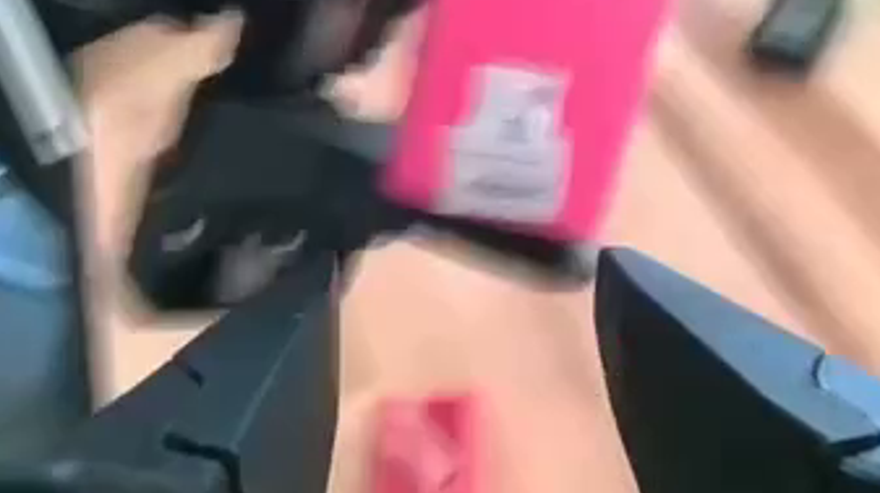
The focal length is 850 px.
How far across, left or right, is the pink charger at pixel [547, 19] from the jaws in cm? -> Right 1.0 centimeters.
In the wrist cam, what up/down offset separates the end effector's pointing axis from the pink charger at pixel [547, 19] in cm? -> Up 2.9 centimeters.
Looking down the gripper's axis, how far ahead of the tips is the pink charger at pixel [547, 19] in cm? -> 2.5 centimeters.
